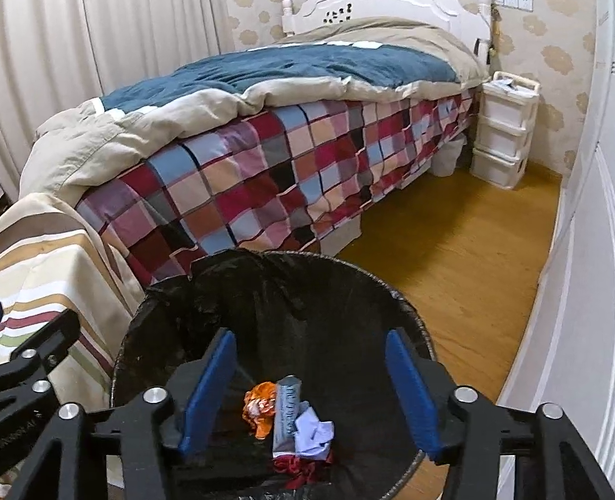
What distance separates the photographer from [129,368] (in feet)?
0.777

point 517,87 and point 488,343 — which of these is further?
point 517,87

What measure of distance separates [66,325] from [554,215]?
5.689ft

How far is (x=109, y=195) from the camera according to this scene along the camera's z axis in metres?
0.398

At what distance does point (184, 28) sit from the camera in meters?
1.677

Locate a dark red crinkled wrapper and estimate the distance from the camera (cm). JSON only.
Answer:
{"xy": [298, 469], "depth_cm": 23.8}

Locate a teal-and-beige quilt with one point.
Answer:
(260, 66)

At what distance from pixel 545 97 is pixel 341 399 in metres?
1.855

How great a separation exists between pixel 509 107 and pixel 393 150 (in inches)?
32.16

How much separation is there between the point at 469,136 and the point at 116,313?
1.710 metres

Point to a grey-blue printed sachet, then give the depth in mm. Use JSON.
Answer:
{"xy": [285, 416], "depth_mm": 271}

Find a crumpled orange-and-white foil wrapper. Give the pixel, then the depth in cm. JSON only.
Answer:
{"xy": [260, 406], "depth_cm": 28.6}

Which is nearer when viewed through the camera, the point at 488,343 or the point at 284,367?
the point at 284,367

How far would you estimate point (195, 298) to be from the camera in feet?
1.005

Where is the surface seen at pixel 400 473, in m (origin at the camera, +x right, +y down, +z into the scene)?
(0.057, 0.138, 0.150)

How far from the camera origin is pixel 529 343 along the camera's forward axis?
628 mm

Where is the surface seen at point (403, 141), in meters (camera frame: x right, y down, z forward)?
(0.309, -0.354, 0.938)

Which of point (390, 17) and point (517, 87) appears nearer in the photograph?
point (517, 87)

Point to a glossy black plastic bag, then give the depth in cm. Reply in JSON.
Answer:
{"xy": [190, 304], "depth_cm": 30.4}

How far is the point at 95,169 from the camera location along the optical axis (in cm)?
37.2

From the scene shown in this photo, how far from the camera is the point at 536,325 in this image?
65.0 cm

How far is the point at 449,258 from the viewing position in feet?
3.506
